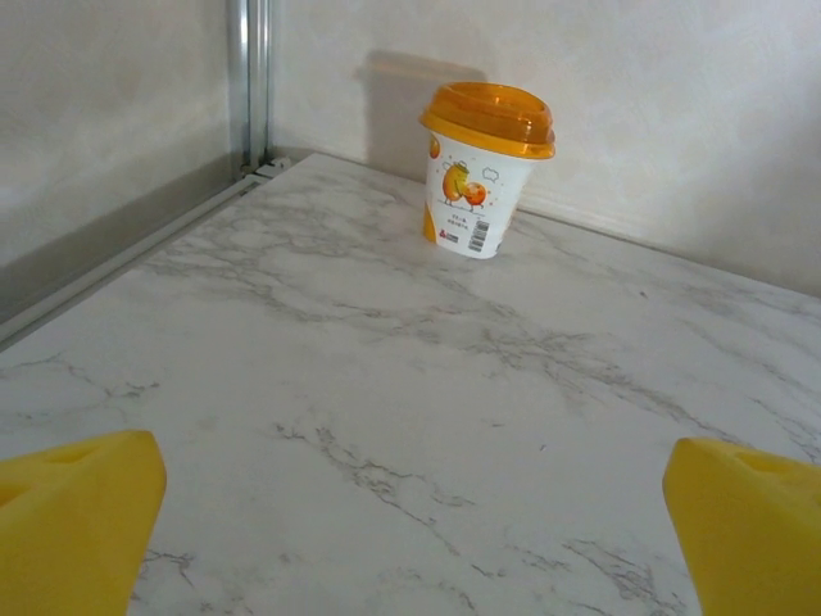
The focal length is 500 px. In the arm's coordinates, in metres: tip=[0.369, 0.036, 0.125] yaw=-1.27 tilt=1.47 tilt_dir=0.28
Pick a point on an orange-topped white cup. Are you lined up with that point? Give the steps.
Orange-topped white cup: pixel (486, 168)
Going straight down, the gripper lands: below the picture
Error right in the picture ~ 0.055 m
Error up in the picture ~ 0.274 m
Picture right, in the arm's axes = (cos(yaw), sin(yaw)) = (cos(-1.27), sin(-1.27)) = (0.296, -0.955)
Picture up, in the arm's axes = (-sin(yaw), cos(yaw)) = (0.955, 0.296)
Move = error right * picture right + error up * picture up = 0.055 * (0.296, -0.955) + 0.274 * (0.955, 0.296) = (0.278, 0.029) m
New position = tip + move = (0.369, 0.036) + (0.278, 0.029) = (0.647, 0.065) m
Length of the move = sqrt(0.278**2 + 0.029**2) = 0.280 m
Lined up (within 0.02 m)? 0.280 >= 0.02, so no
